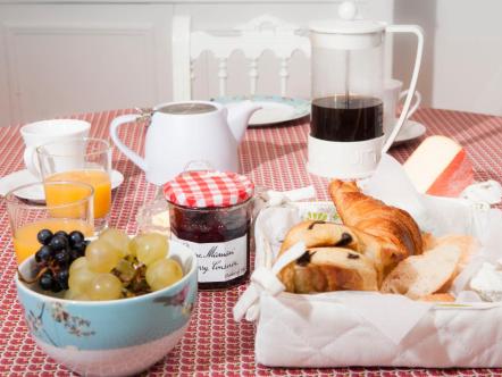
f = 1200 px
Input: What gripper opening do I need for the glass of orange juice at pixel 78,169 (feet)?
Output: 0.3 ft.
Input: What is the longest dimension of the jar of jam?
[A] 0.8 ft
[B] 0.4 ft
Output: B
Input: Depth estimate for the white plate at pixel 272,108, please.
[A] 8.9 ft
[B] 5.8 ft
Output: B
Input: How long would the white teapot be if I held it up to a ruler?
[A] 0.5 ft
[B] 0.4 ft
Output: A
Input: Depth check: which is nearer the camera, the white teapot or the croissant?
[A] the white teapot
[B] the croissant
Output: B
